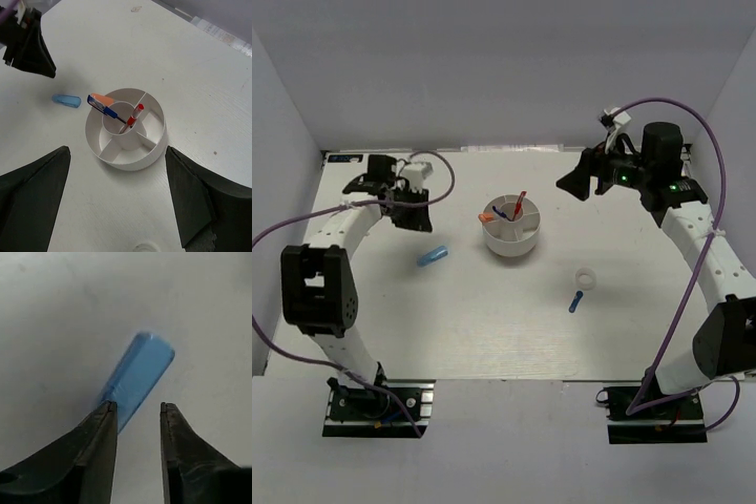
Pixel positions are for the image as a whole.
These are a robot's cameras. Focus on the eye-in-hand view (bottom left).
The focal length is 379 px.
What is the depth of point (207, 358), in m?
0.261
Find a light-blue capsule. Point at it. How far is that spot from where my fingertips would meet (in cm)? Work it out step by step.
Where the fingertips would meet: at (137, 411), depth ≈ 14.9 cm
Light-blue capsule: at (139, 375), depth ≈ 23.7 cm
Forward = object depth − fingertip depth = 23.7 − 14.9 = 8.8 cm
Right of the fingertips ≈ -0.2 cm
Down from the fingertips ≈ -1.3 cm
Straight-line distance = √(forward² + right² + down²) = √(8.8² + (-0.2)² + (-1.3)²) = 8.9 cm
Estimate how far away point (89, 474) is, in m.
0.092
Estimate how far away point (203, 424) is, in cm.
27.4
